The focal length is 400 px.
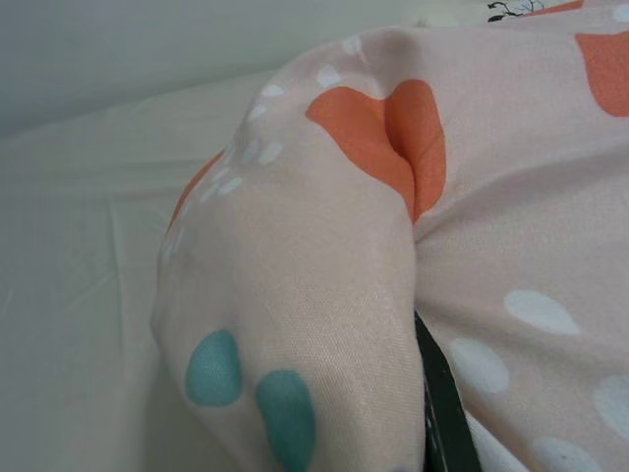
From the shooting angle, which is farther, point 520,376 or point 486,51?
point 486,51

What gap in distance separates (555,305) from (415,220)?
0.117ft

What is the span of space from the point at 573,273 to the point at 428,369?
0.155ft

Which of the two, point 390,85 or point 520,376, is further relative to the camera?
point 390,85

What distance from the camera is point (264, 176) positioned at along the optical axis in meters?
0.10

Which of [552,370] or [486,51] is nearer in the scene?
[552,370]

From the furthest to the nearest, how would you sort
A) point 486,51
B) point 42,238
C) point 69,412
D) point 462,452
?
point 42,238, point 69,412, point 486,51, point 462,452

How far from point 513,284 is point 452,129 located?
45 mm

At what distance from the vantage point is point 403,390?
6.7cm

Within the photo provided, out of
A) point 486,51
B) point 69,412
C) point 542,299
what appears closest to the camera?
point 542,299

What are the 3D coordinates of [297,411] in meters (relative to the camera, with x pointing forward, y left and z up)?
(0.064, 0.003, -0.029)

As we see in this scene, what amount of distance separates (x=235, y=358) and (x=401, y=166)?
0.198ft

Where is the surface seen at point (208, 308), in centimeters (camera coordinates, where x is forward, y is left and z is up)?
(8.1, 2.2, -1.5)

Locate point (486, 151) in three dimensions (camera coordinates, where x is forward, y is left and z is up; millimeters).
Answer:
(107, -45, 22)

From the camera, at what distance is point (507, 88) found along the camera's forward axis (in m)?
0.11

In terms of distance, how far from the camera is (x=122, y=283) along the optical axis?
51.3 cm

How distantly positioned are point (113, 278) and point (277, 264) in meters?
0.52

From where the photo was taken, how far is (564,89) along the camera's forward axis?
0.11 metres

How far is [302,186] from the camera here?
0.09m

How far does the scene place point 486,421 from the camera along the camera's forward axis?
0.08 metres

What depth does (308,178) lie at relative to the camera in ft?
0.30

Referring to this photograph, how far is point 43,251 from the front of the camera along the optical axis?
564mm

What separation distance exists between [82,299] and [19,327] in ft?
0.25
